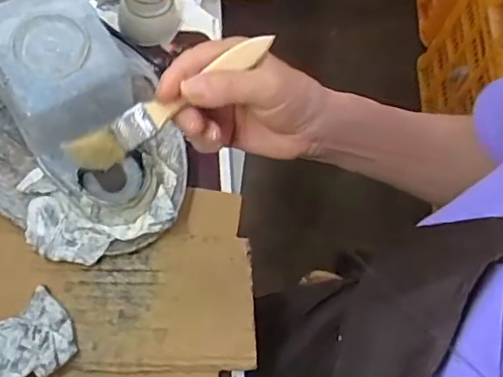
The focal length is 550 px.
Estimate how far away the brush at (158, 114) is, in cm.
34.7
